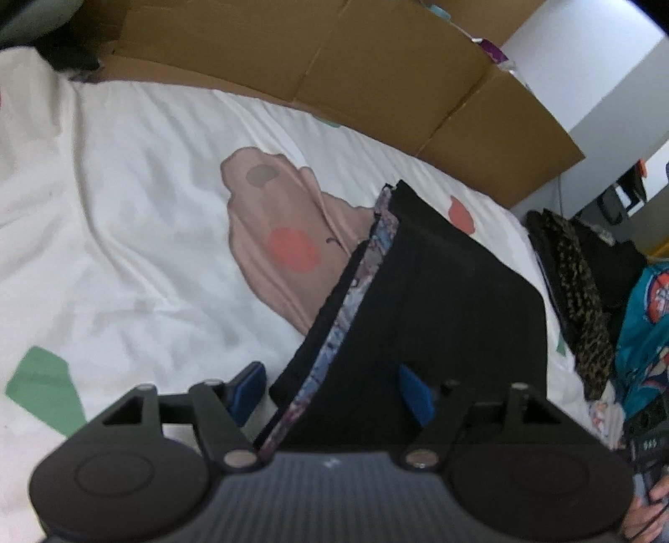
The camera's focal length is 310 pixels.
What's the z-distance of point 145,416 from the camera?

7.1 centimeters

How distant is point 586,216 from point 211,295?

97.3 centimeters

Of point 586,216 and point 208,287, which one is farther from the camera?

point 586,216

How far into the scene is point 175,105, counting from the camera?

21.7 centimeters

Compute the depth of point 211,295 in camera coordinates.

17.2 centimeters

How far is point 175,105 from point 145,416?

27.4 centimeters

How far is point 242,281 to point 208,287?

2.3 centimeters

